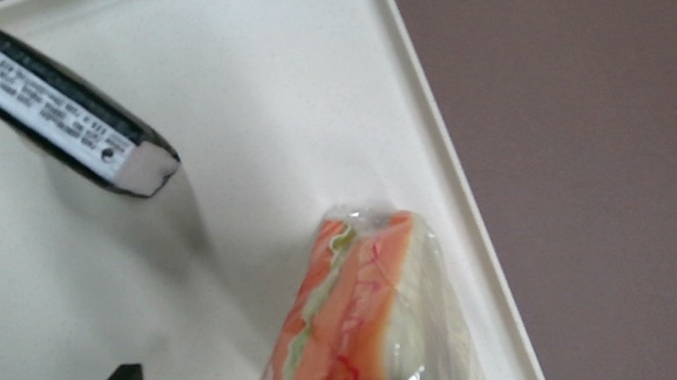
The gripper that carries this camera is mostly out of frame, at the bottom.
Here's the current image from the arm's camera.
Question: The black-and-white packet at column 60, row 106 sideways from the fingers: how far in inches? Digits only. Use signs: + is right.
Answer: -3.0

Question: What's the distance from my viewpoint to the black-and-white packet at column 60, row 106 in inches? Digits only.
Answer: 6.2

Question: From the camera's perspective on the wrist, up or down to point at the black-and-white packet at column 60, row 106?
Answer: up

